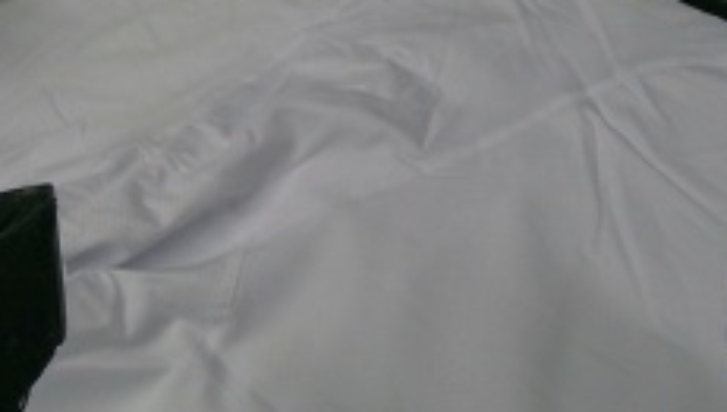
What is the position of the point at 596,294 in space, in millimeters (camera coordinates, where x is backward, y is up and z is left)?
(-224, -27, -74)

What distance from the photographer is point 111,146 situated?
284 millimetres

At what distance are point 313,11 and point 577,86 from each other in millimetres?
134

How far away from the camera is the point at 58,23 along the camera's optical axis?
1.166 feet

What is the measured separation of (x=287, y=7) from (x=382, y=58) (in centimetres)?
6.9

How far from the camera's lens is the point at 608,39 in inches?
11.73

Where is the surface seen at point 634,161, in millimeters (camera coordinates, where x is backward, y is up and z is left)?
(-255, 17, -99)

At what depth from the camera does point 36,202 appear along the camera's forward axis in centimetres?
7.8

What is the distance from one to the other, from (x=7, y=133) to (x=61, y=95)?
0.030 m

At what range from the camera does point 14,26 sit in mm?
357

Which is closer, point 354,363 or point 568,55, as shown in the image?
point 354,363

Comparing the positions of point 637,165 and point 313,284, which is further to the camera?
point 637,165

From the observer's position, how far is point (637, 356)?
20.9 cm

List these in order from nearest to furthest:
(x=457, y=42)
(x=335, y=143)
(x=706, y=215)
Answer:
(x=706, y=215) → (x=335, y=143) → (x=457, y=42)

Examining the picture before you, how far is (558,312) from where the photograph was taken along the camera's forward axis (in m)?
0.220

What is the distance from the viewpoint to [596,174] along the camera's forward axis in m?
0.253

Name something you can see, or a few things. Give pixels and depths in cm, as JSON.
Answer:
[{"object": "shorts", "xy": [417, 187], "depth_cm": 25.8}]

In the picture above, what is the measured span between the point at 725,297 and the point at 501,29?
0.149 metres
